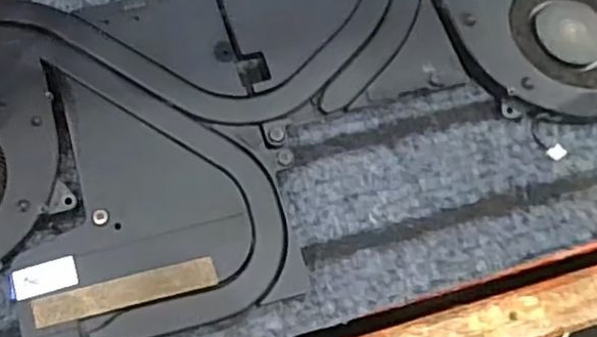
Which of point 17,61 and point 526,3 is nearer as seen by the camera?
point 17,61

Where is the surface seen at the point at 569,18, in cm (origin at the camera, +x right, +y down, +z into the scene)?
(10.4, -6.0, 28.5)

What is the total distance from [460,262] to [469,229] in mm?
13

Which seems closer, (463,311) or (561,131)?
(463,311)

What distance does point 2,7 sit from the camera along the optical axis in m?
0.239

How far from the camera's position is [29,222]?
217 millimetres

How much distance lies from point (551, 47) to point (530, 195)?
6.0 centimetres

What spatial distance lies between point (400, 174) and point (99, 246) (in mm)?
113

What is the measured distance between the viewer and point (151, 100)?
23.6cm

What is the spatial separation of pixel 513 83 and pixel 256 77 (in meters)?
0.097

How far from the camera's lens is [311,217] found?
247mm

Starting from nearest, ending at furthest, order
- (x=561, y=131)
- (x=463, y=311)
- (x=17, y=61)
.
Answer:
(x=17, y=61)
(x=463, y=311)
(x=561, y=131)

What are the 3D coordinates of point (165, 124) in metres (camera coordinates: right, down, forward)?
(-0.048, -0.016, 0.235)

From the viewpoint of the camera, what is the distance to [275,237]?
23.3cm

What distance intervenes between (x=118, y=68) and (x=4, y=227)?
0.231 feet

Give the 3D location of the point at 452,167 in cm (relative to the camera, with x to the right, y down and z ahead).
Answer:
(5.5, -0.1, 26.4)

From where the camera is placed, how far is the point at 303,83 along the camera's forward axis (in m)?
0.252

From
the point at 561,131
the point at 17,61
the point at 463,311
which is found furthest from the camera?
the point at 561,131

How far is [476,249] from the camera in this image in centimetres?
25.7

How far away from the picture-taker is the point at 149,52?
242 mm

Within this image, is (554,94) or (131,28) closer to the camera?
(131,28)

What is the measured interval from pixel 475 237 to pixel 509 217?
0.015m

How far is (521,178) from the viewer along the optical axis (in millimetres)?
268
